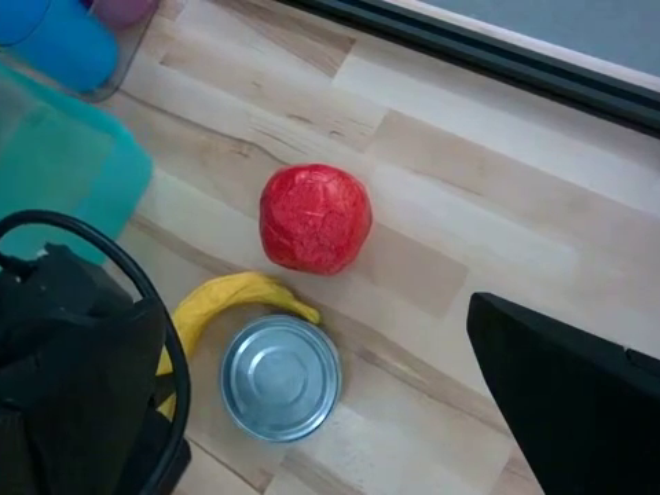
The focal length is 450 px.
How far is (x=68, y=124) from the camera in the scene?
411mm

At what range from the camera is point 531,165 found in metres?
0.342

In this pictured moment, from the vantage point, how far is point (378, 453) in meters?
0.318

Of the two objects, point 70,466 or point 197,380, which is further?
point 197,380

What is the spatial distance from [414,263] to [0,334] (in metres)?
0.266

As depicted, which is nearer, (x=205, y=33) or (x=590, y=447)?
(x=590, y=447)

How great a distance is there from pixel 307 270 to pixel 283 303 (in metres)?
0.040

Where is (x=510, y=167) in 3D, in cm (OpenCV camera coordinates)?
(13.2, -5.9, 34.4)

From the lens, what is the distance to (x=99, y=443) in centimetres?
7.3

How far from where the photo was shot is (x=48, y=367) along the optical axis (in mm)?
65

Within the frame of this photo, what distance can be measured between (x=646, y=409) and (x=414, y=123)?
0.319 metres

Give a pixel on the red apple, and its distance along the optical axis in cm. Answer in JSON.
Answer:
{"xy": [318, 220], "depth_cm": 28.0}

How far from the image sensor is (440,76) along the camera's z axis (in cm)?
36.6

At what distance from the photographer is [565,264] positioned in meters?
0.326

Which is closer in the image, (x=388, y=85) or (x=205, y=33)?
(x=388, y=85)

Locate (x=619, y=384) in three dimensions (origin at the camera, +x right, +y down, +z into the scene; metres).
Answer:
(0.042, 0.020, 0.070)

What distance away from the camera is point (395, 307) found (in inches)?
13.23

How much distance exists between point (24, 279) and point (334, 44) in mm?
300
